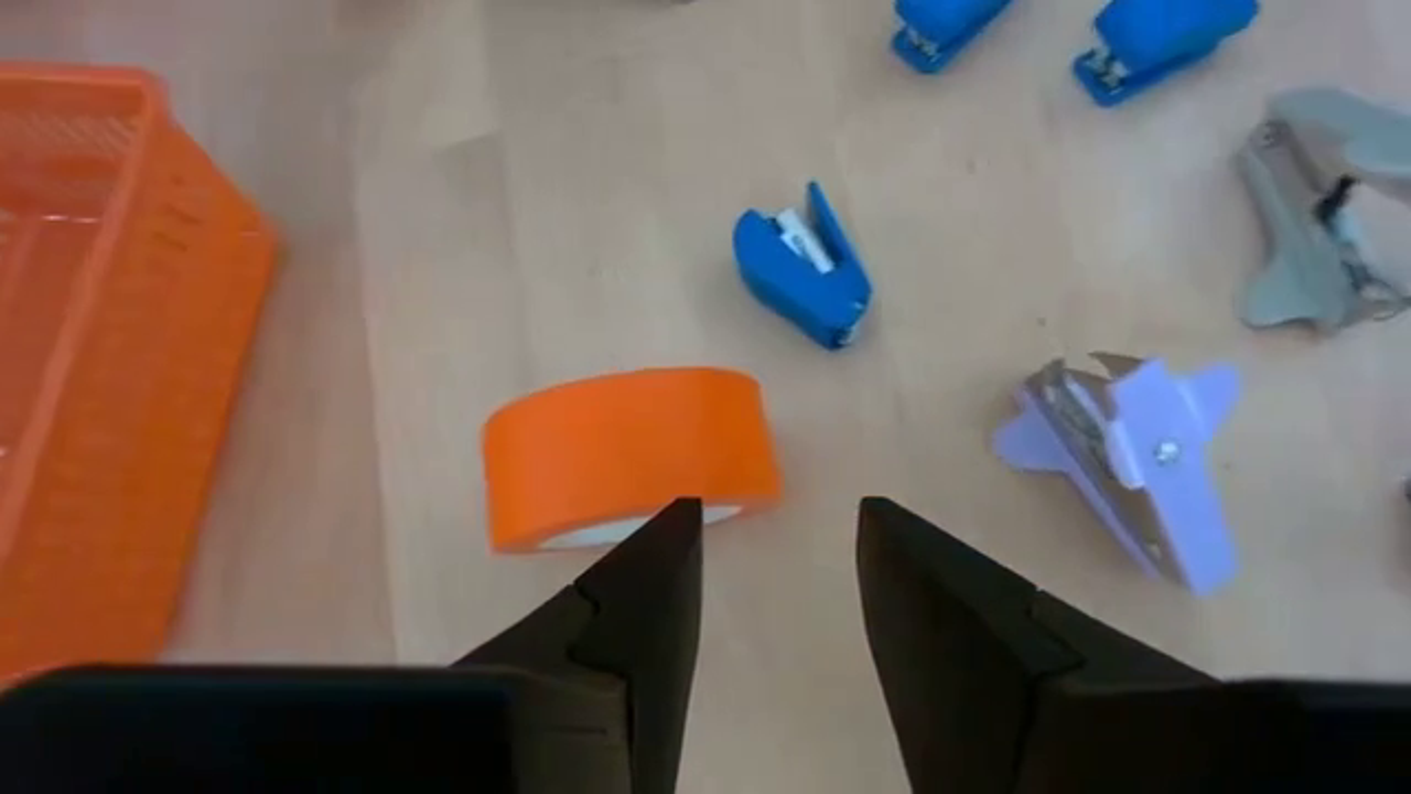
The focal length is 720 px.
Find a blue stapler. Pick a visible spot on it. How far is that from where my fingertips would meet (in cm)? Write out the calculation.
Where the fingertips would meet: pixel (778, 528), depth ≈ 11.0 cm
Blue stapler: pixel (801, 267), depth ≈ 17.3 cm
Ahead = object depth − fingertip depth = 17.3 − 11.0 = 6.3 cm
Right of the fingertips ≈ 1.2 cm
Down from the fingertips ≈ -5.2 cm
Total distance = √(ahead² + right² + down²) = √(6.3² + 1.2² + (-5.2)²) = 8.3 cm
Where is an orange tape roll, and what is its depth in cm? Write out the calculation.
Location: (609, 444)
Opposite edges: (488, 484), (766, 425)
Apparent size = √((766 − 488)² + (484 − 425)²) = 284 px
Real size ≈ 5.4 cm
Depth = focal length × real size / apparent size = 720 × 5.4 / 284 = 13.7 cm
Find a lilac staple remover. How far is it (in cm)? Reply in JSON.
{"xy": [1118, 431], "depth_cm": 13.2}
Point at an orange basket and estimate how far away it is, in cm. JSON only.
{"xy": [135, 234], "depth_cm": 15.7}
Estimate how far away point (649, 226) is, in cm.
19.9
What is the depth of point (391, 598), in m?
0.185
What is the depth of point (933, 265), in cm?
18.6
